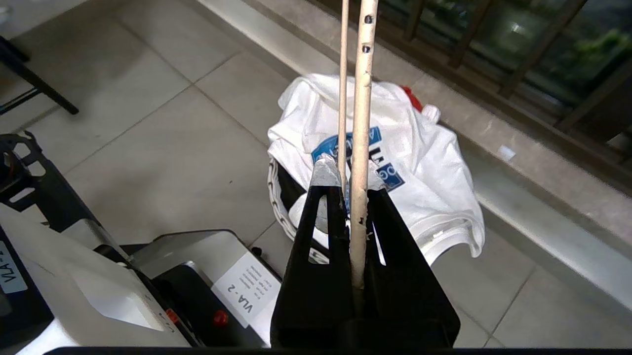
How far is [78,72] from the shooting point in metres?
1.204

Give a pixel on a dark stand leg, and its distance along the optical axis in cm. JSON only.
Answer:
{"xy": [34, 78], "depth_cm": 97.2}

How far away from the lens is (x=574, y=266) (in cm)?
75.9

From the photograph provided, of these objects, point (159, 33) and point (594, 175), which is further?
point (159, 33)

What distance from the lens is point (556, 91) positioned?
658 mm

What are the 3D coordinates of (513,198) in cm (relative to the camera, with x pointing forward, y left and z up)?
(77.2, -47.1, -5.1)

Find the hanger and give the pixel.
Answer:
(363, 98)

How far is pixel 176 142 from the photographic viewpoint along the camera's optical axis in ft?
3.463

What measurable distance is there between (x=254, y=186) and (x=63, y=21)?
115.1 cm

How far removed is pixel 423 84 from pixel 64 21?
148.3cm

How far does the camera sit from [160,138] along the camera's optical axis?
1.064 meters

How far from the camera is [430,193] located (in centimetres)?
56.2

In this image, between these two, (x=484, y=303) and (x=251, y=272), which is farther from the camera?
(x=484, y=303)

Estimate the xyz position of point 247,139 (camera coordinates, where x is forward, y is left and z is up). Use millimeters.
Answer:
(1050, 231, 125)

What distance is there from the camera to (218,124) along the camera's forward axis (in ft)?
3.551

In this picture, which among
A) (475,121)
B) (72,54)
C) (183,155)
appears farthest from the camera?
(72,54)

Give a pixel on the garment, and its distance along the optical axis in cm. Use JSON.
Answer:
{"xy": [434, 167], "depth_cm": 58.6}

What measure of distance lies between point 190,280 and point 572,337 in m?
0.890

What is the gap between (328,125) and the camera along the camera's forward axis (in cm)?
60.8

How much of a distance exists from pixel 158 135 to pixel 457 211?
3.130 ft
